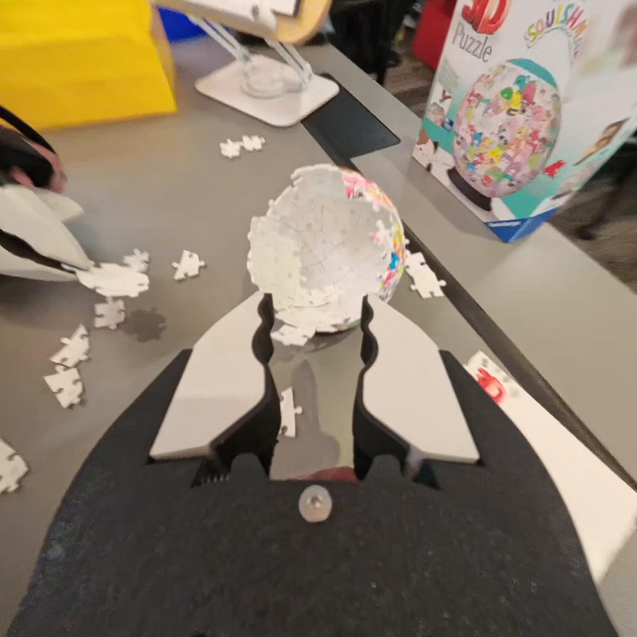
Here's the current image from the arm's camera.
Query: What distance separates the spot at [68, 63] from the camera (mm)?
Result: Somewhere near 370 mm.
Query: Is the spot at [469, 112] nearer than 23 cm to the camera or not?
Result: no
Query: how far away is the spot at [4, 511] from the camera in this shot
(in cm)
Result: Roughly 20.4 cm.
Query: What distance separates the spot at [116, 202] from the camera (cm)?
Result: Estimated at 35.6 cm.
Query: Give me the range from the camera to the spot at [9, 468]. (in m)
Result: 0.215 m or so.
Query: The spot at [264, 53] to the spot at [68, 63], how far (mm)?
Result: It's about 358 mm.
